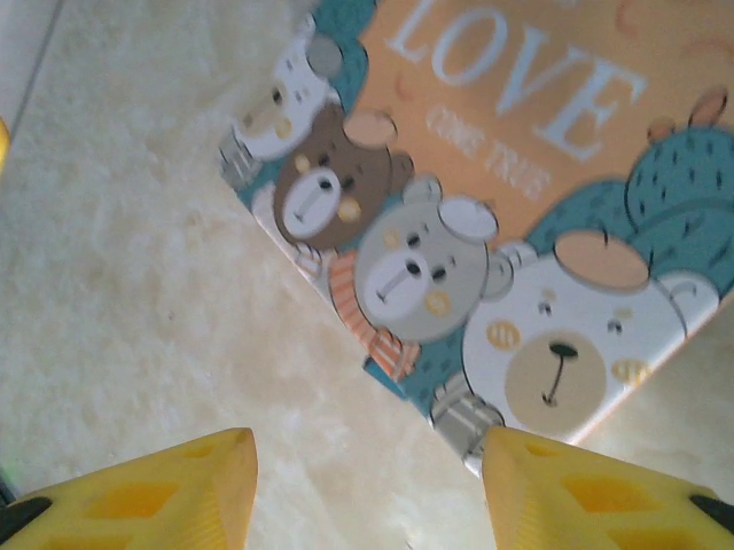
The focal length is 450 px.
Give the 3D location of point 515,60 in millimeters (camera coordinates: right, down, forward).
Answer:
(43, -64, 131)

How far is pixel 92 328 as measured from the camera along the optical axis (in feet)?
1.156

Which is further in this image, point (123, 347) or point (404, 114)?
point (123, 347)

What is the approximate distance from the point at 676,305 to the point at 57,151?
20.83 inches

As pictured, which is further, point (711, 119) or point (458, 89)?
point (458, 89)

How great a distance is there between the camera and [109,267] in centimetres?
35.5

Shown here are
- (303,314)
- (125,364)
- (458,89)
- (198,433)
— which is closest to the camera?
(458,89)

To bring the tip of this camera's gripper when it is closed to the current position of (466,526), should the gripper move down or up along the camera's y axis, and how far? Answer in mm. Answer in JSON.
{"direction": "down", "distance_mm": 66}

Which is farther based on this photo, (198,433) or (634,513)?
(198,433)

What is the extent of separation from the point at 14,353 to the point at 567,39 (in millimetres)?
495

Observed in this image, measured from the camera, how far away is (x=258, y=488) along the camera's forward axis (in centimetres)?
24.0

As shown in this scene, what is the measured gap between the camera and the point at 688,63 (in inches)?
4.22

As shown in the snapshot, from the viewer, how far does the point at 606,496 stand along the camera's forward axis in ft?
0.237

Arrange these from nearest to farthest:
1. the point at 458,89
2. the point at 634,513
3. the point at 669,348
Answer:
the point at 634,513
the point at 669,348
the point at 458,89

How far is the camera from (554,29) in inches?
4.98

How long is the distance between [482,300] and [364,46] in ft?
0.341

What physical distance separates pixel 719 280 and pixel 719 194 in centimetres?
1.9

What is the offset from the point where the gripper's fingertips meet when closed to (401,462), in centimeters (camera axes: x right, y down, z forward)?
(1.5, 4.7, 10.9)

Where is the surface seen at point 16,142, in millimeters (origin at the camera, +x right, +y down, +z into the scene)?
(-397, -155, 505)

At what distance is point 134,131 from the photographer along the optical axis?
0.376 meters

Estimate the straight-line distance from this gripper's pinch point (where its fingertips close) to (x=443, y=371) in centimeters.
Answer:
3.8

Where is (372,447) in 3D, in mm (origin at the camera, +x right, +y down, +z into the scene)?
(2, 79, 211)

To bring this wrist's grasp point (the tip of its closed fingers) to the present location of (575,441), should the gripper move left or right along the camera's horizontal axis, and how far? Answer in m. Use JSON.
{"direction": "right", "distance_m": 0.049}

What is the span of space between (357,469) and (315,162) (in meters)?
0.142

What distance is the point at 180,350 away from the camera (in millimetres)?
293

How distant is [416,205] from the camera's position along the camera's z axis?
0.139m

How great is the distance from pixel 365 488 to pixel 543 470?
0.510ft
